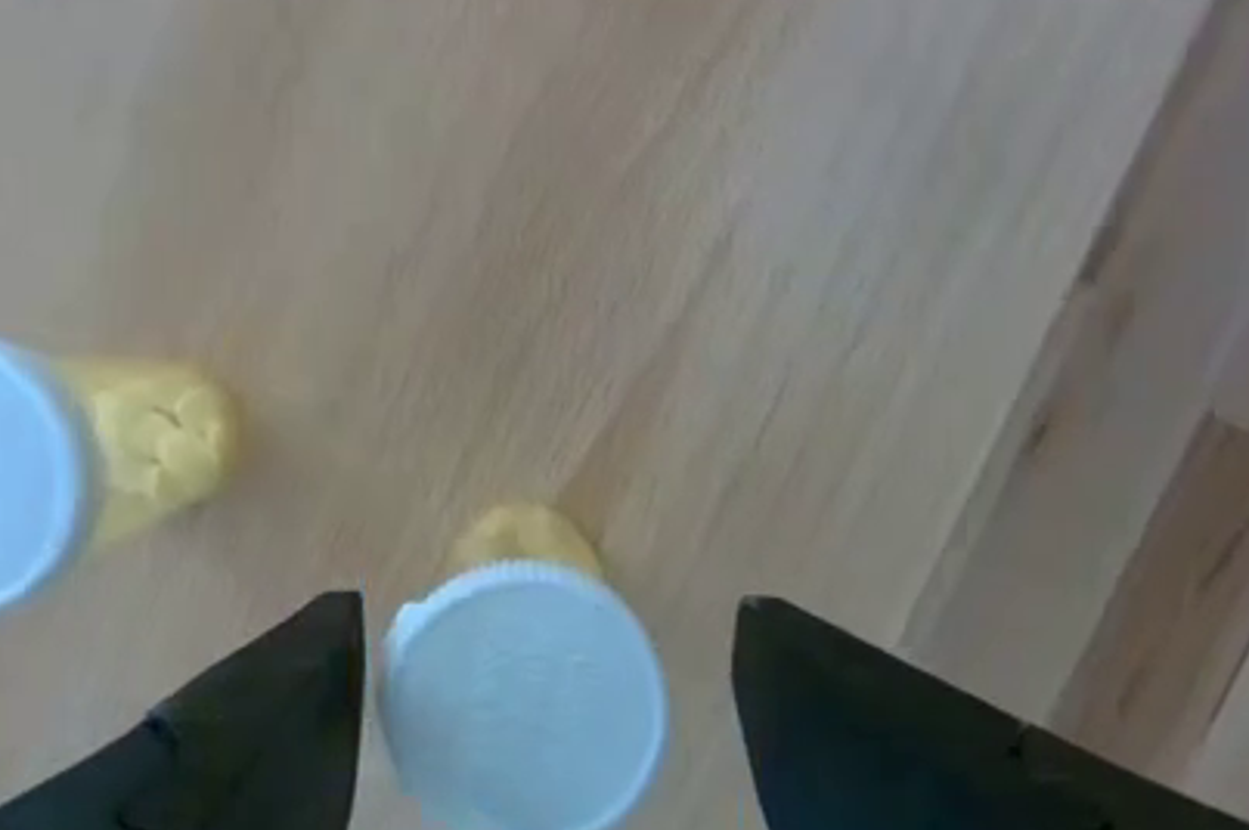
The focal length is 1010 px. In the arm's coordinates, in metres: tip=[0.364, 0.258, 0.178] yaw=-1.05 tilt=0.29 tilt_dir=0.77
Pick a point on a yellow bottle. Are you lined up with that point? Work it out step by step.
Yellow bottle: pixel (519, 692)
Spot straight below the gripper: (570, 645)
Offset right in the picture ≈ -0.005 m
Offset up in the picture ≈ 0.001 m
Picture right, in the arm's axes = (cos(yaw), sin(yaw)) = (cos(-1.05), sin(-1.05)) = (0.498, -0.867)
Picture up, in the arm's axes = (-sin(yaw), cos(yaw)) = (0.867, 0.498)
Move = offset right × picture right + offset up × picture up = -0.005 × (0.498, -0.867) + 0.001 × (0.867, 0.498) = (-0.002, 0.005) m
Goal = tip + move = (0.364, 0.258) + (-0.002, 0.005) = (0.362, 0.263) m
Length of the move = √((-0.002)² + 0.005²) = 0.005 m
Lined up (within 0.02 m)? 0.005 < 0.02, so yes
